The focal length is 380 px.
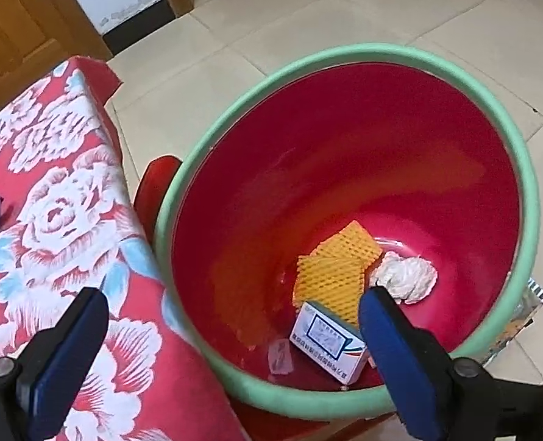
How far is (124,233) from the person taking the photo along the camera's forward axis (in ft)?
0.656

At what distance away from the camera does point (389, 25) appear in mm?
1113

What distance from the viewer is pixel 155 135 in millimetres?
1131

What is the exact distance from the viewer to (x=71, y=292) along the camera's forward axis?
0.620 ft

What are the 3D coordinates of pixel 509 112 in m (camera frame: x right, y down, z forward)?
(0.636, -0.265, 0.811)

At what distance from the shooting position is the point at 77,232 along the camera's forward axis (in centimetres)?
21.2

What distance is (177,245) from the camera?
10.03 inches

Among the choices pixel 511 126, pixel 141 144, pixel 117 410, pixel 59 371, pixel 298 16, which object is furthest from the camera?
pixel 298 16

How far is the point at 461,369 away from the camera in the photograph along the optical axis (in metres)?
0.075

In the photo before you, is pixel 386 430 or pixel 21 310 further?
pixel 386 430

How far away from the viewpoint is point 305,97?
29.0cm

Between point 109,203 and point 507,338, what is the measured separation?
1.379ft

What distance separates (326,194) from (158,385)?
288mm

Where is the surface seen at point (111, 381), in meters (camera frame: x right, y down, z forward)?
(-0.074, 0.078, 0.155)

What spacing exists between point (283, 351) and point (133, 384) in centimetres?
24.3

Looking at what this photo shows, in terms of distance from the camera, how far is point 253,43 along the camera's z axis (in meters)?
1.253

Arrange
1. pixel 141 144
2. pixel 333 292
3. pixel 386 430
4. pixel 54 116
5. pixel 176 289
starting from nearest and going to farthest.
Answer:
pixel 176 289 < pixel 54 116 < pixel 333 292 < pixel 386 430 < pixel 141 144

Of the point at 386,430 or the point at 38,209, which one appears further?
the point at 386,430

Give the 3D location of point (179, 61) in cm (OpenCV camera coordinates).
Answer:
(-34.9, -61.3, 132.5)

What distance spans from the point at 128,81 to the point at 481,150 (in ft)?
4.728

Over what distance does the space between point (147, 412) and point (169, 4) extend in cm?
177.9

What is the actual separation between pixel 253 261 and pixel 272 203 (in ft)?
0.203

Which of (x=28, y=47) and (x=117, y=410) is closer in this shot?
(x=117, y=410)
